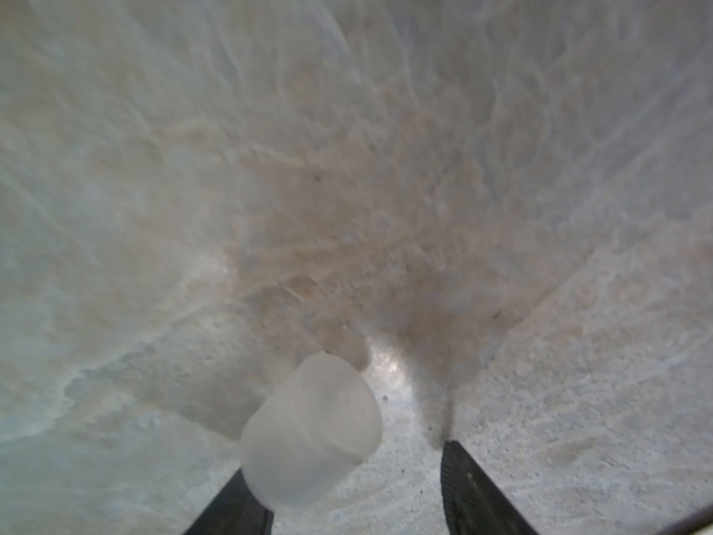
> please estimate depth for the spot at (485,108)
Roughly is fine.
Around 57 mm.
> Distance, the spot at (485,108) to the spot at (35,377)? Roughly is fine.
Roughly 124 mm in a straight line.
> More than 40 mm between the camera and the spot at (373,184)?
Yes
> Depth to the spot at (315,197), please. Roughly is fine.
It's about 63 mm away.
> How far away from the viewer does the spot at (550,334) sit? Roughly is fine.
The spot at (550,334) sits about 80 mm away.
